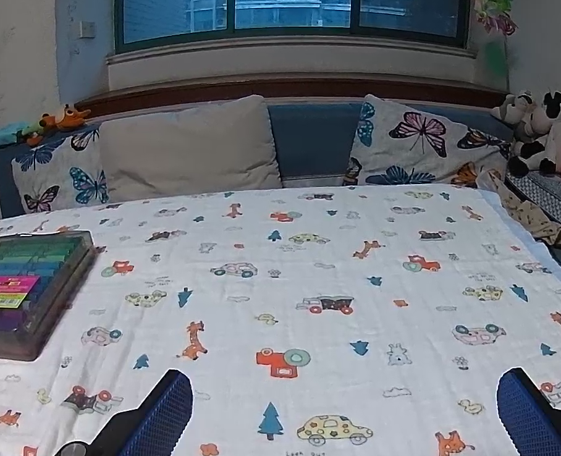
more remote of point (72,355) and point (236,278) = point (236,278)
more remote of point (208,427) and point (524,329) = point (524,329)
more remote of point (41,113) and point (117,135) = point (41,113)
